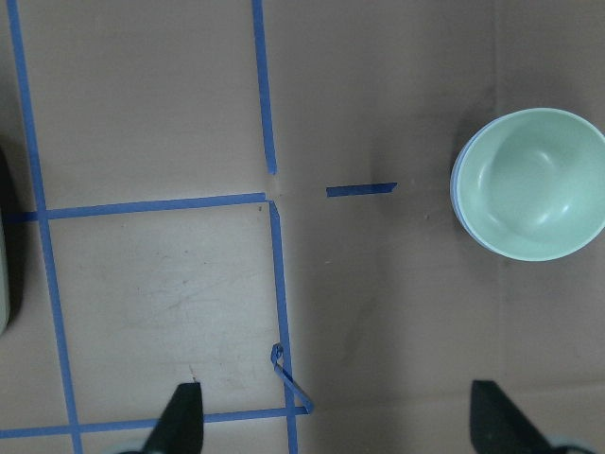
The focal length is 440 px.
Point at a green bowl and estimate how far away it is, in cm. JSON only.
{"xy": [533, 184], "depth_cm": 44.8}
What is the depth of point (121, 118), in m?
0.444
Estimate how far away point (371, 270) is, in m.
0.469
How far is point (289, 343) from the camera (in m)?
0.478
